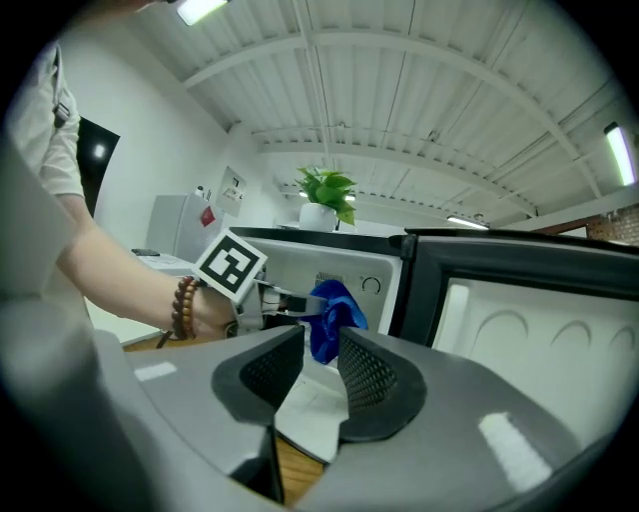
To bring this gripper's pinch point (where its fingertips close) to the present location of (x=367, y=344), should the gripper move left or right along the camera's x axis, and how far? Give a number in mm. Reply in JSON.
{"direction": "right", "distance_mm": 33}

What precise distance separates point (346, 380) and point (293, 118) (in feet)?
8.28

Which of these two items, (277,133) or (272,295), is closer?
(272,295)

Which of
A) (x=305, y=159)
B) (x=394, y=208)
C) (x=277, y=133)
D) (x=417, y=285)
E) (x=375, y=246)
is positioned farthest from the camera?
(x=394, y=208)

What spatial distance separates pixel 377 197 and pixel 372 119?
2248 millimetres

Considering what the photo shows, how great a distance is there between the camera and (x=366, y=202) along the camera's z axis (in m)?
3.62

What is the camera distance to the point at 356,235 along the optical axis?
7.58 inches

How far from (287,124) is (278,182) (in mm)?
1687

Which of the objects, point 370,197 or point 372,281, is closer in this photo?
point 372,281

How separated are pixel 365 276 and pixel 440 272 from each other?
11.68 inches

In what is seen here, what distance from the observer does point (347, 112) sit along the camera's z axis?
1428 mm

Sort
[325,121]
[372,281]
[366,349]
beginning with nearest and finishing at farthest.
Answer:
[366,349] < [372,281] < [325,121]

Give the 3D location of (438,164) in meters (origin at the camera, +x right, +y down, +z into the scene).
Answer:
(1.793, -1.350, 1.781)

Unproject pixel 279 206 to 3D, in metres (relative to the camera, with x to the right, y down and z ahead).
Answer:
(-1.066, -1.145, 3.600)

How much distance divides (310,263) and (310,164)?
288.1 centimetres

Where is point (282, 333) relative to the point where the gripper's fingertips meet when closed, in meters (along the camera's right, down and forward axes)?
(-0.020, 0.001, -0.014)

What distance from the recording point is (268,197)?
10.041ft

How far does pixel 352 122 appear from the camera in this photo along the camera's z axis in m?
1.57

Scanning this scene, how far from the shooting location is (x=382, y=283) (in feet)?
1.18

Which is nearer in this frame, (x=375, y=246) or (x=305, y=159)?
(x=375, y=246)

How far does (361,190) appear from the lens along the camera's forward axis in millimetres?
3440

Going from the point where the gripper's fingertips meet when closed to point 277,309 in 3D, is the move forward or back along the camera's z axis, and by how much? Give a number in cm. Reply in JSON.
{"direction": "forward", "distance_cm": 7.7}

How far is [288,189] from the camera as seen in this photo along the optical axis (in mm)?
3634

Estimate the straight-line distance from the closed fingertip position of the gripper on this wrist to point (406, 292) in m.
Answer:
0.08

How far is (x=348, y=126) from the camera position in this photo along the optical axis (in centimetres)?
166.0

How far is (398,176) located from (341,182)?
288.9cm

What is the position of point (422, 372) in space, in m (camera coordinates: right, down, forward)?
(0.042, 0.050, 0.046)
